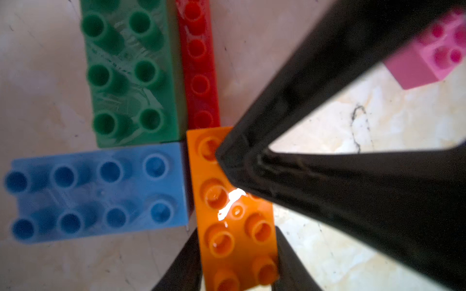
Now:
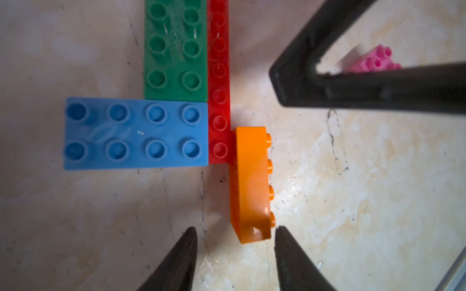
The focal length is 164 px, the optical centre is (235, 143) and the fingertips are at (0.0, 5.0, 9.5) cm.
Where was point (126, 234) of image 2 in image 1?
[111, 273]
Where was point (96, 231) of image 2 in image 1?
[82, 270]
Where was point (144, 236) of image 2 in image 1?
[129, 274]
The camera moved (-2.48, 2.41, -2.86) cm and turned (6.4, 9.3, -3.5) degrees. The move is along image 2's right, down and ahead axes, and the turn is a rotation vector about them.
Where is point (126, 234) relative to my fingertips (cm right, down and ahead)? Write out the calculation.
Match in image 1: (111, 273)
Lens distortion: small
With the camera's turn undone = (111, 273) rotated by (-6.4, -9.3, 3.5) degrees = (32, 322)
Disparity in x = 32 − 126 = -94 px
Pixels from centre = 32 − 235 = -203 px
Depth = (focal length × move right − pixels from centre × move ahead) ÷ disparity = (164 × (-2.48) − (-203) × (-2.86)) ÷ (-94) = (-406.72 − 580.58) ÷ (-94) = -987.3 ÷ (-94) = 10.5 cm
Right of the camera ≈ -7.0 cm
Down from the camera ≈ 5.5 cm
From the fingertips = (right, down, depth) − fingertips = (-7.0, 5.5, 10.5) − (0.0, 5.0, 9.5) = (-7.0, 0.5, 1.0) cm
Between the fingers? no
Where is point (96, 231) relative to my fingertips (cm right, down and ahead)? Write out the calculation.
Match in image 1: (82, 270)
Lens distortion: small
With the camera's turn undone = (82, 270) rotated by (-6.4, -9.3, 3.5) degrees = (-13, 321)
Disparity in x = -13 − 96 = -109 px
Pixels from centre = -13 − 235 = -248 px
Depth = (focal length × move right − pixels from centre × move ahead) ÷ disparity = (164 × (-2.48) − (-248) × (-2.86)) ÷ (-109) = (-406.72 − 709.28) ÷ (-109) = -1116 ÷ (-109) = 10.2 cm
Right of the camera ≈ -8.7 cm
Down from the camera ≈ 5.1 cm
From the fingertips = (right, down, depth) − fingertips = (-8.7, 5.1, 10.2) − (0.0, 5.0, 9.5) = (-8.7, 0.1, 0.7) cm
Between the fingers? no
